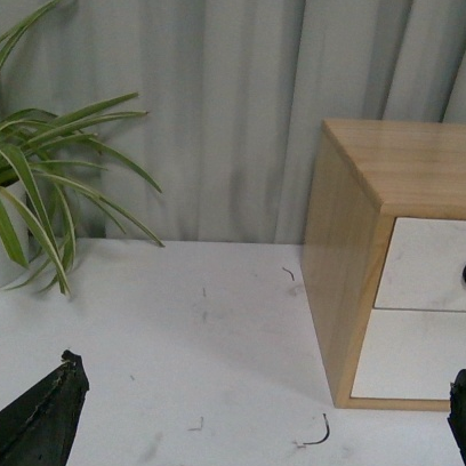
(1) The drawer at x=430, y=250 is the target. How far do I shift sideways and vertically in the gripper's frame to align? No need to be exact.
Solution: 15 cm right; 9 cm down
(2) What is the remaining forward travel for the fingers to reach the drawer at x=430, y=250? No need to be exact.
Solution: 22 cm
